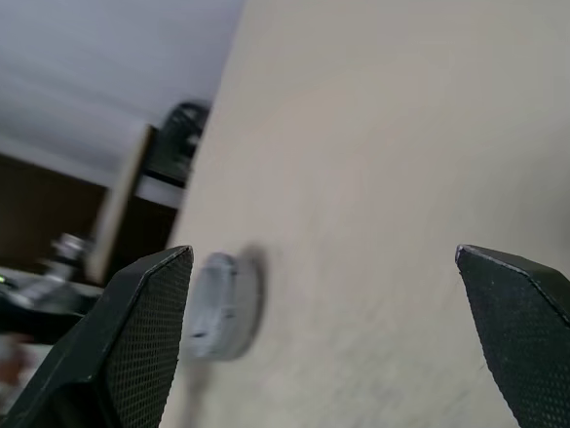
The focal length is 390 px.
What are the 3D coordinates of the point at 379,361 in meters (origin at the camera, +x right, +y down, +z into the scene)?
(0.048, 0.075, 0.196)

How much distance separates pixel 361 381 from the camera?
20.2cm

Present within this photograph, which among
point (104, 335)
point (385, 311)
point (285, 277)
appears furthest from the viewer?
point (285, 277)

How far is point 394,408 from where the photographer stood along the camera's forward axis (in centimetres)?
18.0

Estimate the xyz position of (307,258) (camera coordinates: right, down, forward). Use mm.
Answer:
(17, 33, 284)

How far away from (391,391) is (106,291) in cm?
15.8

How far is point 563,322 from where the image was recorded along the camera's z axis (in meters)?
0.06

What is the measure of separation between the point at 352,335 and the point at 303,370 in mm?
52

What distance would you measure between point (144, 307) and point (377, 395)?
0.16 metres

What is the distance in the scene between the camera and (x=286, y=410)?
9.91 inches

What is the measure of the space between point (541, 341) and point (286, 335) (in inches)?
8.78

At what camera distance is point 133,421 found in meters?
0.06

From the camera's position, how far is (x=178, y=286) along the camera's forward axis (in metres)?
0.09

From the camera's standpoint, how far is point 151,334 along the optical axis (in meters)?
0.07

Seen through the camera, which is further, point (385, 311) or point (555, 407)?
point (385, 311)

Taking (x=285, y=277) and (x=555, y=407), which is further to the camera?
(x=285, y=277)

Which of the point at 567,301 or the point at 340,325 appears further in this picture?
the point at 340,325

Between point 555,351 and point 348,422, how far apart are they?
0.16 metres

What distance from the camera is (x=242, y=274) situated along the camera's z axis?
33.6 centimetres

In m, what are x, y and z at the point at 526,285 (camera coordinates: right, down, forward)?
(0.047, 0.014, 0.074)

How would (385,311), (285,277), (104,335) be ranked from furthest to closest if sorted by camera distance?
(285,277), (385,311), (104,335)

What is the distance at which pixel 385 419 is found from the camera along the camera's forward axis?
0.18 m
